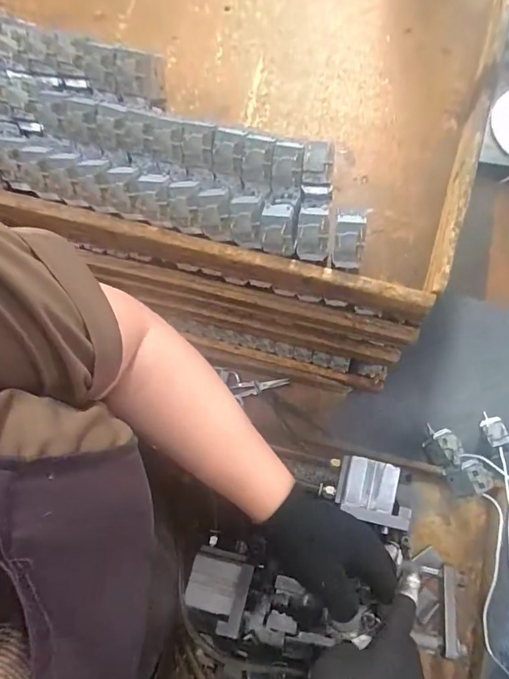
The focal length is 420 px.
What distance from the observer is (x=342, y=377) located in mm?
523

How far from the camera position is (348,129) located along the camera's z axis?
0.408 metres

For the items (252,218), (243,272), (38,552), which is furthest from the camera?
(243,272)

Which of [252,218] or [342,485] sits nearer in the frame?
[252,218]

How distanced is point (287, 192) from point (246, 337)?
0.213 meters

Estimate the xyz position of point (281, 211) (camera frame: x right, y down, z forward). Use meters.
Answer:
(0.024, -0.087, 0.328)

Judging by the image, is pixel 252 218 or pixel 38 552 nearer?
pixel 38 552

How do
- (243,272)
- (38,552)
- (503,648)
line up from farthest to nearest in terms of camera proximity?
(503,648)
(243,272)
(38,552)

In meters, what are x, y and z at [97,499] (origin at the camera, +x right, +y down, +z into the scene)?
(-0.082, 0.090, 0.224)

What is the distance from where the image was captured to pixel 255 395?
54.7 centimetres

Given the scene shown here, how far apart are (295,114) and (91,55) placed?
0.172 metres

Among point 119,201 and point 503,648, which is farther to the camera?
point 503,648

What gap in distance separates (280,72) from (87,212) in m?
0.224

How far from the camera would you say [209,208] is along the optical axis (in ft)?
1.125

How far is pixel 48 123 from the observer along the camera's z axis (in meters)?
0.391

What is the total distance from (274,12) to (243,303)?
0.275 meters

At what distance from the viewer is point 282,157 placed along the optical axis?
34.4 cm

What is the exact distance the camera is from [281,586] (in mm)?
392

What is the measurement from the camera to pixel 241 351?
0.552 metres

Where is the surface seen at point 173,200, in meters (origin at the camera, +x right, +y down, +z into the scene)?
(-0.056, -0.096, 0.345)

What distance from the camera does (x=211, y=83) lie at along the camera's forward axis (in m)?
0.444

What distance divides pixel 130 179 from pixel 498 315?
48.8 centimetres

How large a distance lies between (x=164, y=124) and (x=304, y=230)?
136 millimetres
